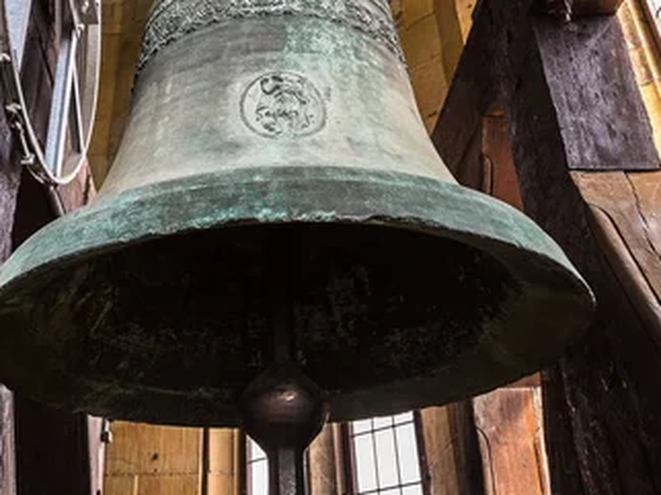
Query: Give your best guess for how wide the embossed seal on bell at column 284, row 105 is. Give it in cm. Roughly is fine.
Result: 14 cm
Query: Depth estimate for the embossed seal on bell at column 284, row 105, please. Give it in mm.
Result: 2068 mm
